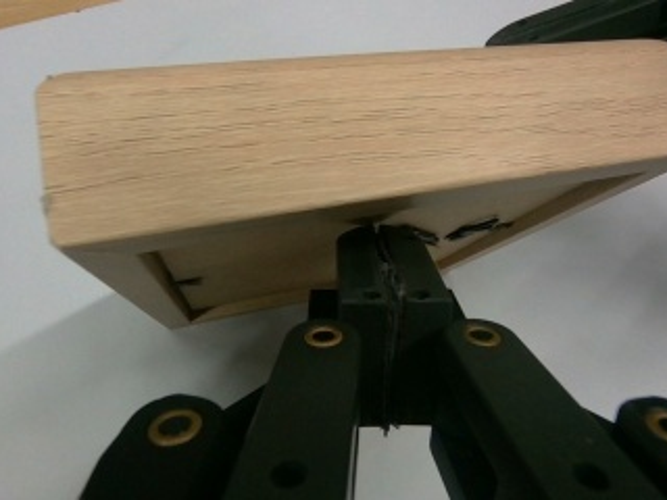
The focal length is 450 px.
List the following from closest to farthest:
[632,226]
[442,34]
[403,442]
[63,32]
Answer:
[403,442] → [632,226] → [63,32] → [442,34]

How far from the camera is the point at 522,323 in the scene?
7.53 inches

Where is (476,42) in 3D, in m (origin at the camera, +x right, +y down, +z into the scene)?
(0.105, -0.153, 0.332)

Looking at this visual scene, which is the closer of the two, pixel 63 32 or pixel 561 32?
pixel 561 32

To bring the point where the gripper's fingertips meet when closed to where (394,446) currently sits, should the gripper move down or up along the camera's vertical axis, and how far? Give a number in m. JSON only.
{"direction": "down", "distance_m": 0.060}

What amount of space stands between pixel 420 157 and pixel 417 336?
0.029m

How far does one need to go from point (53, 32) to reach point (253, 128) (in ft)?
0.976

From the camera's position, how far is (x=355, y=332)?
0.068 meters

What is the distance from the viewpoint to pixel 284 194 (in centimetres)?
6.6

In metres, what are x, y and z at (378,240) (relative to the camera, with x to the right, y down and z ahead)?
(0.009, -0.002, 0.090)

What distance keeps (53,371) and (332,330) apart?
0.450 feet

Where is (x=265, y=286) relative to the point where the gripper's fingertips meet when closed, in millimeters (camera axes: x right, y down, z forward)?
(-32, 5, 39)

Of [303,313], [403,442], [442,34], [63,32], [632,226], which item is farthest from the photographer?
[442,34]

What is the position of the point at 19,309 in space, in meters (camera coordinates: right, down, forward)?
(-0.120, 0.023, 0.171)

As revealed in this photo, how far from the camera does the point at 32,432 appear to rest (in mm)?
146

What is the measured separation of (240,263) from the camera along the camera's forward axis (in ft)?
0.372

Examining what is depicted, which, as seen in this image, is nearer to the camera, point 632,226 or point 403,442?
point 403,442

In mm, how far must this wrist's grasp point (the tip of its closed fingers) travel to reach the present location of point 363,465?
74

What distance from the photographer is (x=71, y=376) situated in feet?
0.521

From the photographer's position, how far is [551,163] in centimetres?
7.7

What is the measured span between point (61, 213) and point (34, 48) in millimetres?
283

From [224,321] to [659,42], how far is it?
0.157m

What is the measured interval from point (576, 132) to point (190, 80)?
66mm

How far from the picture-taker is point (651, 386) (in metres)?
0.180

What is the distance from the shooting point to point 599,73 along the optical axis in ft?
0.277

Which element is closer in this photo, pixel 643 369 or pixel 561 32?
pixel 561 32

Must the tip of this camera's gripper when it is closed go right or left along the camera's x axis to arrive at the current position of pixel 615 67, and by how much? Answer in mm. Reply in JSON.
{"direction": "right", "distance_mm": 44}
